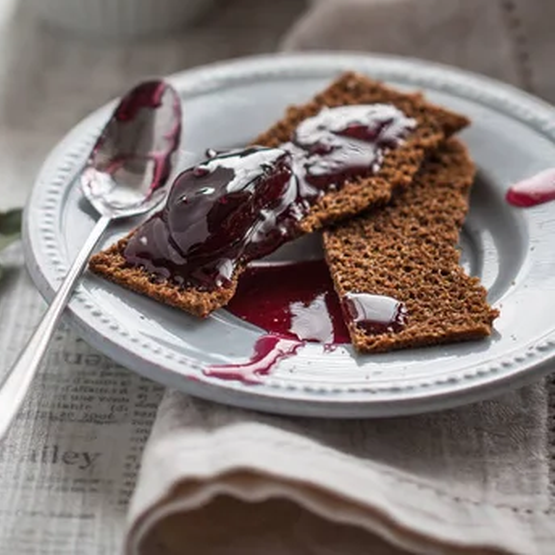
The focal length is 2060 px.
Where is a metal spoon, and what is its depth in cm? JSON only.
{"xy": [113, 197], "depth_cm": 55.3}
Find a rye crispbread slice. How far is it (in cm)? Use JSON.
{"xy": [328, 205], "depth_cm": 54.6}
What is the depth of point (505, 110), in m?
0.587
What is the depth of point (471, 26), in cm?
63.4
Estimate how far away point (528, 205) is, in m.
0.556
